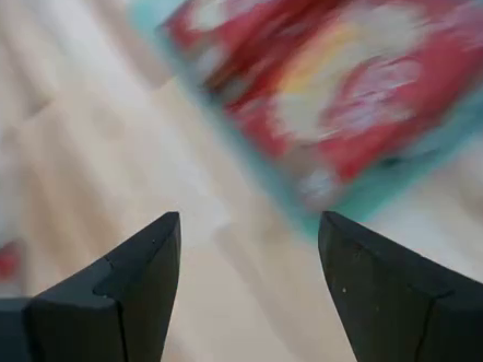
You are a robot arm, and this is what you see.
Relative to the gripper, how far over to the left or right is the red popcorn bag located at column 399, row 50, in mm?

Right: 95 mm

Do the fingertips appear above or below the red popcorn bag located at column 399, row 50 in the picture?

Below

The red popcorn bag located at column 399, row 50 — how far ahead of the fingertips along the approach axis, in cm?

Approximately 12.0 cm

